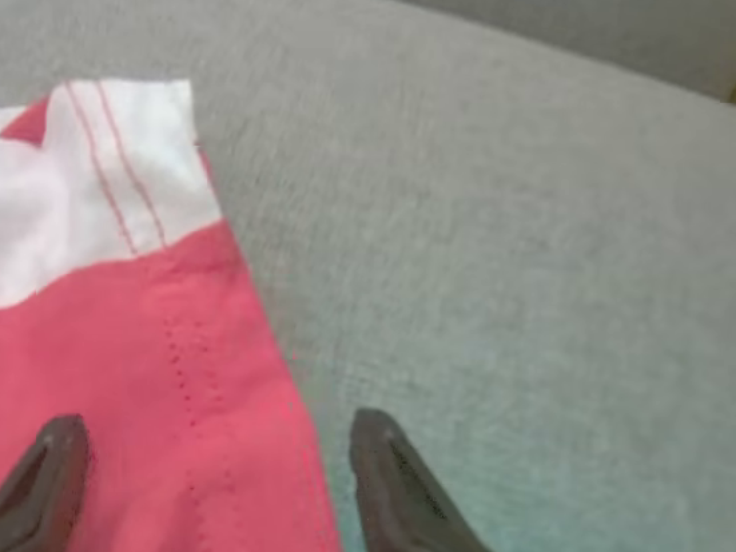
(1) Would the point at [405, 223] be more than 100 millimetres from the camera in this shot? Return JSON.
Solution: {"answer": true}
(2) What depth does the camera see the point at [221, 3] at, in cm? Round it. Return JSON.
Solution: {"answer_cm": 20}
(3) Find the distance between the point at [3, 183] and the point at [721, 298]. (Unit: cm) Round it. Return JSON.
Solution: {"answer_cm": 16}
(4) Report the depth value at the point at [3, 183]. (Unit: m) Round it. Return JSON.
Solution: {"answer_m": 0.12}
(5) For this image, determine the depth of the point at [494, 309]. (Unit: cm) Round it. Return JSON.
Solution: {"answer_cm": 15}
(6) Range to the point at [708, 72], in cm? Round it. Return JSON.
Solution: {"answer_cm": 40}
